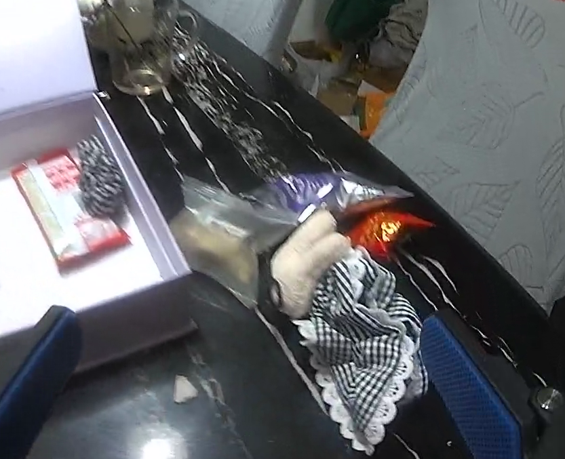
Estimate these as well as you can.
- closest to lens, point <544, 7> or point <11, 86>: point <11, 86>
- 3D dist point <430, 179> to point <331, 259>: 42.3 cm
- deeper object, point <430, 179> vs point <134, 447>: point <430, 179>
